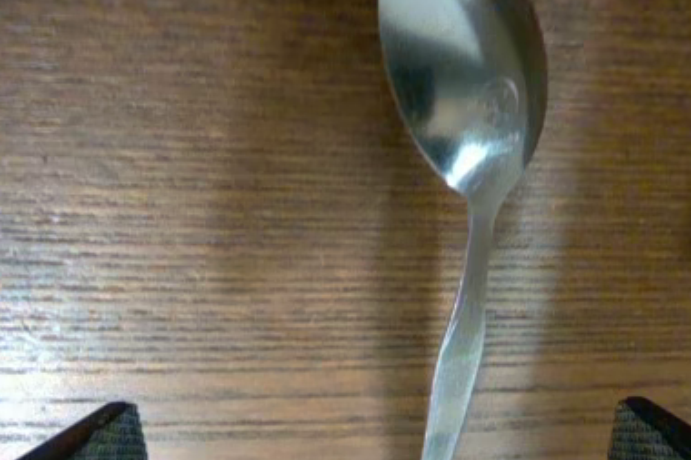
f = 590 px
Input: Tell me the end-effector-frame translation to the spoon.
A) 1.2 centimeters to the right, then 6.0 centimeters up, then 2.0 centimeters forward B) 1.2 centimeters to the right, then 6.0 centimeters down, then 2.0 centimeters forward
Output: A) 1.2 centimeters to the right, then 6.0 centimeters up, then 2.0 centimeters forward
